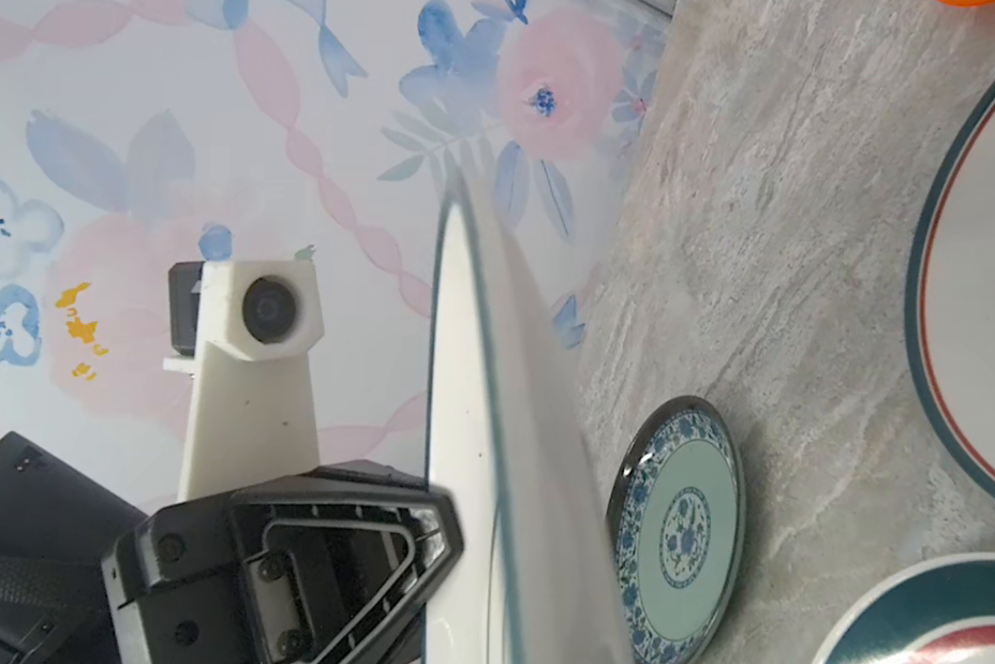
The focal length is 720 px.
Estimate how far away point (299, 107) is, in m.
0.659
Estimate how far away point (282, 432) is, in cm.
25.0
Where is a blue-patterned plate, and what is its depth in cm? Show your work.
Position in the image: (674, 507)
Endpoints: (658, 409), (701, 649)
Apparent size = √((701 - 658)² + (649 - 409)²) = 244 px
Physical size ≈ 14.4 cm
Depth = focal length × physical size / apparent size = 720 × 14.4 / 244 = 42.5 cm
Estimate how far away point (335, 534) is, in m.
0.221
